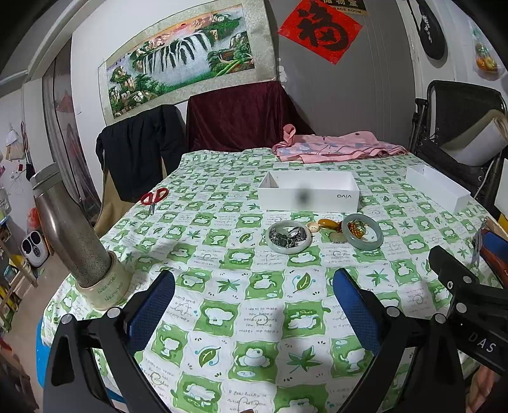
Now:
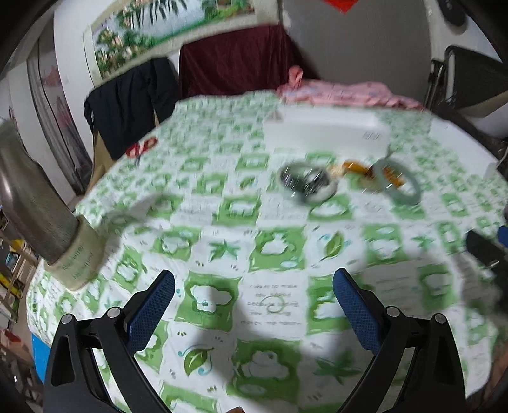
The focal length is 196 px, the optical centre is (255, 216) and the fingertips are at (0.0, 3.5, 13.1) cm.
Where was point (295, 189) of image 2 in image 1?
[279, 245]
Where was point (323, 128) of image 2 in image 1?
[304, 193]
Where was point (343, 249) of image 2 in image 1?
[310, 284]
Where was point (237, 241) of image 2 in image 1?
[237, 280]
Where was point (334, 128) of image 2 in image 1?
[313, 192]
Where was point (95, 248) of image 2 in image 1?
[124, 279]
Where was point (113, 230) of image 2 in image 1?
[141, 267]
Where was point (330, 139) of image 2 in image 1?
[311, 201]
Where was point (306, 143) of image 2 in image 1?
[292, 204]
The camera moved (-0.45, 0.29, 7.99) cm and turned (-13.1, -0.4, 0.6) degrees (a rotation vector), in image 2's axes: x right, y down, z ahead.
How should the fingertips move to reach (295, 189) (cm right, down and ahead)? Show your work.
In image 1: (279, 245)
Lens distortion: small
Without the rotation = (279, 245) rotated by (13.1, 0.4, -0.6) degrees = (280, 200)
Shift in x = 280 - 295 = -15 px
Pixels from centre = 280 - 255 = 25 px
Depth = (focal length * move right - pixels from centre * move ahead) / shift = (196 * (-0.45) - 25 * 7.99) / (-15) = (-88.2 - 199.75) / (-15) = -287.95 / (-15) = 19.2 cm
Right of the camera ~ 4.1 cm
Down from the camera ~ -2.7 cm
Offset = (right, down, depth) - fingertips = (4.1, -2.7, 19.2) - (0.0, 3.5, 13.1) = (4.1, -6.2, 6.1) cm
Between the fingers? no
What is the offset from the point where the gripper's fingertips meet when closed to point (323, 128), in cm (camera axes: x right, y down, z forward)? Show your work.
In image 1: (304, 193)
Lens distortion: too large to triangulate
Estimated depth ~ 23.0 cm
Right of the camera ~ 9.1 cm
Down from the camera ~ -11.6 cm
Offset = (right, down, depth) - fingertips = (9.1, -11.6, 23.0) - (0.0, 3.5, 13.1) = (9.1, -15.1, 9.9) cm
Between the fingers? no
